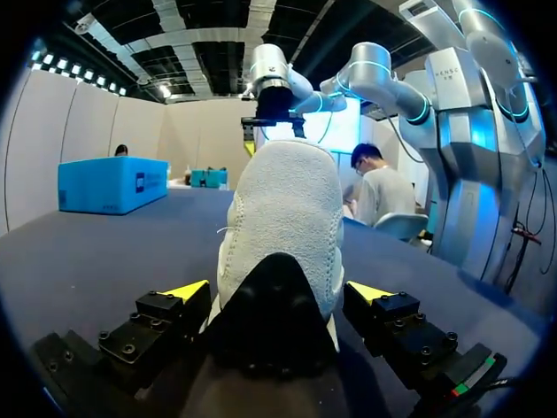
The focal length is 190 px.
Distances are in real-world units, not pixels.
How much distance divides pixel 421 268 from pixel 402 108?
493 millimetres

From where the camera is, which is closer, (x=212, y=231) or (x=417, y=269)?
(x=417, y=269)

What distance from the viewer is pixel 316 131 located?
1.892 metres

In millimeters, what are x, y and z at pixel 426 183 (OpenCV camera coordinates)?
(2166, -386, 2103)

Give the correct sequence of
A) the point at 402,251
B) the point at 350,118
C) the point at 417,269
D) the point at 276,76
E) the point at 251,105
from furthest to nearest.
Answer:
the point at 251,105 > the point at 350,118 > the point at 276,76 > the point at 402,251 > the point at 417,269

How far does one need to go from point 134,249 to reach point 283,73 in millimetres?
460

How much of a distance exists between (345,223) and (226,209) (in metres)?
0.342

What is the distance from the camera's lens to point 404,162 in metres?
2.561

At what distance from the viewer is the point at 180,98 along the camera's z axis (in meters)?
4.350

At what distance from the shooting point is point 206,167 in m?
2.313

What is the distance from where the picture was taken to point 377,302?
68 mm

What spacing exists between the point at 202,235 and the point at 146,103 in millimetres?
2725

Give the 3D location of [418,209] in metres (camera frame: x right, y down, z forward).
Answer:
(1.921, -0.006, 2.054)

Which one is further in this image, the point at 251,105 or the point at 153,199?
the point at 251,105

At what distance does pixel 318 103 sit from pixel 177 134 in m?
2.289

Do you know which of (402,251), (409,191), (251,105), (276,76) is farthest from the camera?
(251,105)

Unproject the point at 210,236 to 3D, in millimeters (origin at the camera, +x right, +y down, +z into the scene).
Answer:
(-114, 46, 295)

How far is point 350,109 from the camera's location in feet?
5.528

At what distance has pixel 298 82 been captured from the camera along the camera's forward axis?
445mm

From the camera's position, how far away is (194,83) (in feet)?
12.868

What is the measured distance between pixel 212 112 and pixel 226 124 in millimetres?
281

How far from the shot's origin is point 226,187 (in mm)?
1768

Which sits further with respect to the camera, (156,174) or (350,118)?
(350,118)
